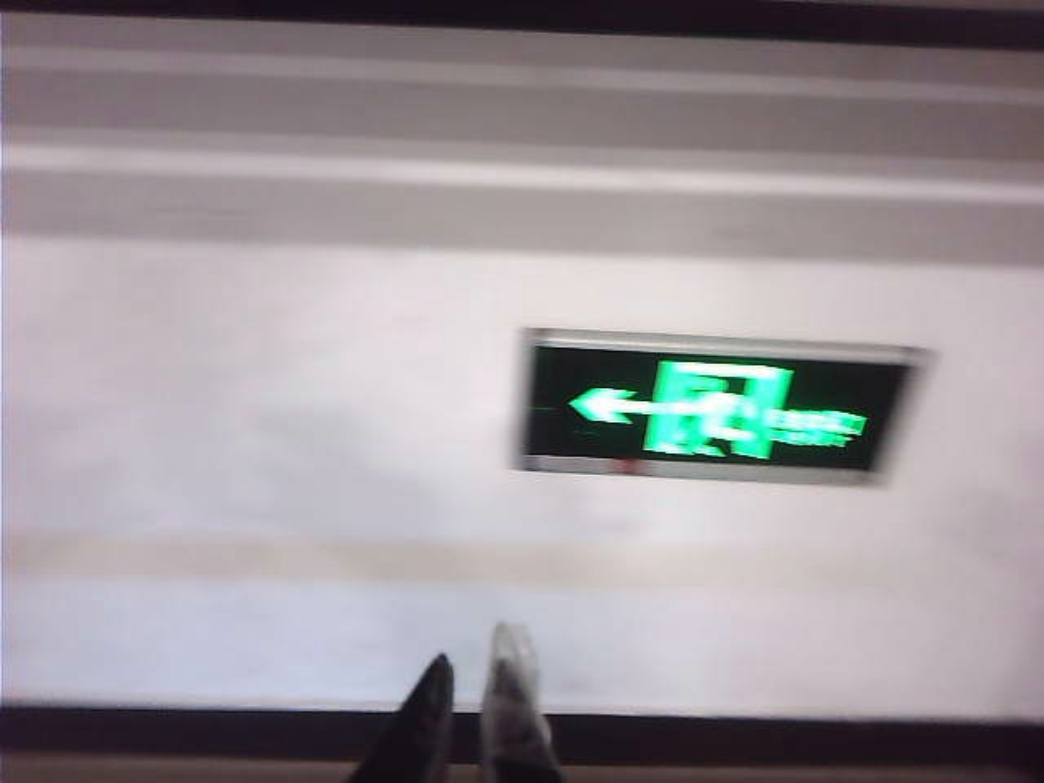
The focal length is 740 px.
Question: How much length does the exit sign at [622, 403] have? Reply in plain English.
Answer: About 36.7 cm.

